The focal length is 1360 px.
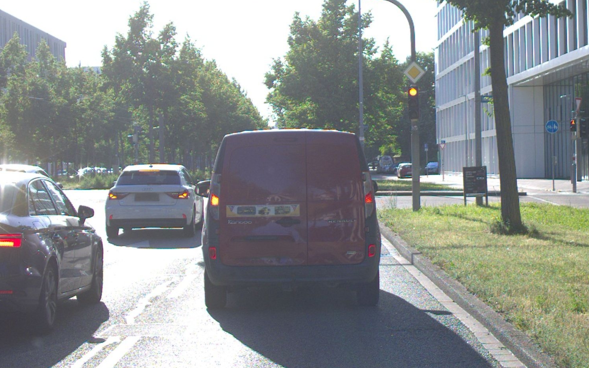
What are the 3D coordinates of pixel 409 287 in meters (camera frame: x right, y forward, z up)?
(1.36, 16.11, -1.23)

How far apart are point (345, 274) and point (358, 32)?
66.2 m

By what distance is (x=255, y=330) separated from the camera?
12.1 m

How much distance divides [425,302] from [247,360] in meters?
4.40

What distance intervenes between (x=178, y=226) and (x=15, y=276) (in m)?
15.4

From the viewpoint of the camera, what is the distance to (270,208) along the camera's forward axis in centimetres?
1289

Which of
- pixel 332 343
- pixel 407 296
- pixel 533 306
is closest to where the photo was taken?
pixel 332 343

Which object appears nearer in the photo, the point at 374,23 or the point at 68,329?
the point at 68,329

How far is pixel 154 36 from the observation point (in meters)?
79.1

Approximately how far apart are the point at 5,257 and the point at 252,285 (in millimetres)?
2912

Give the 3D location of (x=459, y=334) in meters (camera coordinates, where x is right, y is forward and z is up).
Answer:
(1.43, 11.68, -1.29)

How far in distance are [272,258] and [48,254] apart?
249 centimetres

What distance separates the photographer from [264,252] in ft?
42.4

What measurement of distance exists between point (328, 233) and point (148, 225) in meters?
13.6

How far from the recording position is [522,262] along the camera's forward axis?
1742 cm

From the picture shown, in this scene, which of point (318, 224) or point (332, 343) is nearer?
point (332, 343)

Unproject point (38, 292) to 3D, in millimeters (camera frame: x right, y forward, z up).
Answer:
(-2065, 11004, -874)

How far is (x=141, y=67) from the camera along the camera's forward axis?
255ft

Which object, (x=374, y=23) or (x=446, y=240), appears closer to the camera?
(x=446, y=240)

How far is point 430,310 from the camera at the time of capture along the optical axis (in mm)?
13547

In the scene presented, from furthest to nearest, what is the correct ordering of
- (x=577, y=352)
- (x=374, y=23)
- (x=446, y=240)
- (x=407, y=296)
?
(x=374, y=23), (x=446, y=240), (x=407, y=296), (x=577, y=352)

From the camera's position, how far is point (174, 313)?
1357 centimetres

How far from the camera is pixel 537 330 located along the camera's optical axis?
1088 centimetres
